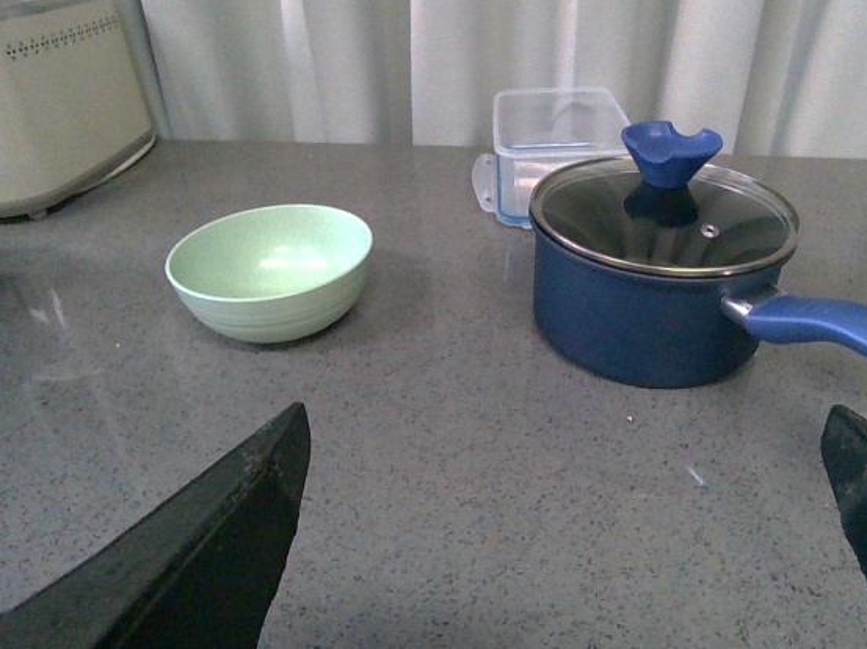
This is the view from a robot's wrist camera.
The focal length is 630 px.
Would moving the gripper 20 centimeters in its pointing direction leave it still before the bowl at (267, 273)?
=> Yes.
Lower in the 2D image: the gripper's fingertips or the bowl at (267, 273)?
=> The gripper's fingertips are lower in the 2D image.
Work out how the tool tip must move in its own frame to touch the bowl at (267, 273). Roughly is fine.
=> The gripper should go 8 inches left, 7 inches down and 14 inches forward.
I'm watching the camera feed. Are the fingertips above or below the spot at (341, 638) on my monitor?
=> The fingertips appear above the spot at (341, 638) in the camera image.
